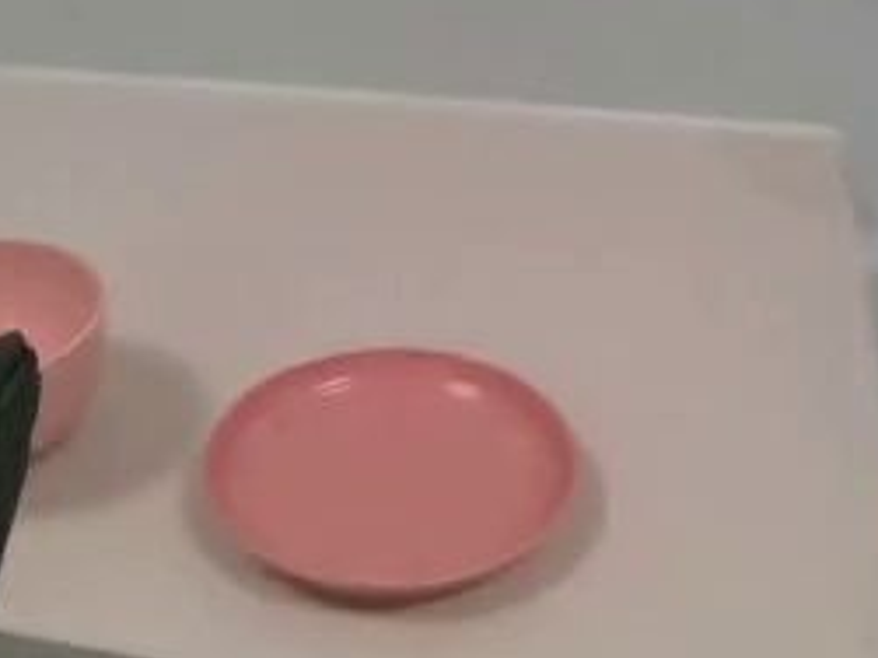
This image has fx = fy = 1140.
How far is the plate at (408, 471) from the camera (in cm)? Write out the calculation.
Physical size ≈ 16.5 cm
Edges: (215, 520), (571, 431)
Apparent size = √((571 - 215)² + (520 - 431)²) = 367 px
Depth = focal length × physical size / apparent size = 1140 × 16.5 / 367 = 51.3 cm
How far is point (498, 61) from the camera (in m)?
0.875
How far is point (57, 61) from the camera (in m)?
0.988
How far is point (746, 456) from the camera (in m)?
0.536
